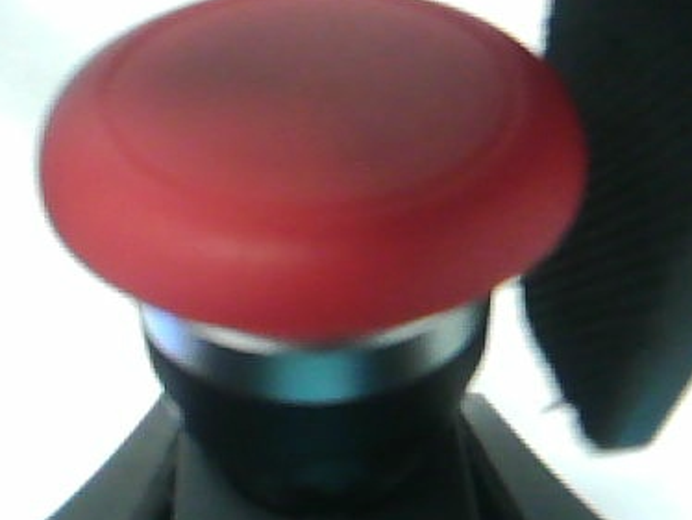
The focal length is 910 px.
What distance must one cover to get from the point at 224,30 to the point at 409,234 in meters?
0.03

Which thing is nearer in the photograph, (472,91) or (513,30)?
(472,91)

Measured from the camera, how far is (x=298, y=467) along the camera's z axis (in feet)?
0.24

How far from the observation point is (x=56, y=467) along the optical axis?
31.6 cm

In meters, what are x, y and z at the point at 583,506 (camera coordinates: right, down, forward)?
(0.022, 0.023, 0.087)

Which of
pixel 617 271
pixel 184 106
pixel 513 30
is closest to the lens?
pixel 184 106

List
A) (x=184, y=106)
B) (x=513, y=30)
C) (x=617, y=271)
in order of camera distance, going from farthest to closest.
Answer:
(x=513, y=30), (x=617, y=271), (x=184, y=106)

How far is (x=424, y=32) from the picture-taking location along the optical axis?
0.239 feet

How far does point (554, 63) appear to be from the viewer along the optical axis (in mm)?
83

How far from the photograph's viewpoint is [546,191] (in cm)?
6.4

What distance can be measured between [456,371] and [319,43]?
2.8 cm

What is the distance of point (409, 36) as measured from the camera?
2.85 inches

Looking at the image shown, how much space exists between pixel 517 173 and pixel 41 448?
0.945 ft

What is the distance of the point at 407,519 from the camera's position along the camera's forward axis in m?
0.08

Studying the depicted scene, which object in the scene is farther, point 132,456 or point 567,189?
point 132,456

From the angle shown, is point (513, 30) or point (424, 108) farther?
point (513, 30)

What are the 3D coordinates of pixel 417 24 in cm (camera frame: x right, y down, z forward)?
(0.6, -1.9, 7.4)

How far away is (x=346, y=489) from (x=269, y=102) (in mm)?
33

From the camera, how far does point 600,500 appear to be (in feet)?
1.33

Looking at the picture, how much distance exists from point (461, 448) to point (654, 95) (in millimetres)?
40

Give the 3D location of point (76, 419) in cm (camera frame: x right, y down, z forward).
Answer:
(-9.6, 5.7, 32.6)

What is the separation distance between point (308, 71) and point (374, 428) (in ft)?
0.09

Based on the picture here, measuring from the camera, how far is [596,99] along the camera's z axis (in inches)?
3.15
